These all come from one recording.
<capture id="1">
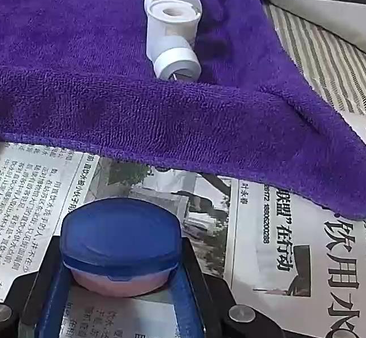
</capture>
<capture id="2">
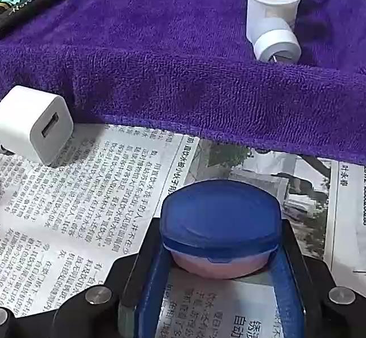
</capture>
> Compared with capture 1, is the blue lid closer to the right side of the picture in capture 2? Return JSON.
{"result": "yes"}
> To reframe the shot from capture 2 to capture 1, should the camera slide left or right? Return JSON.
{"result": "right"}
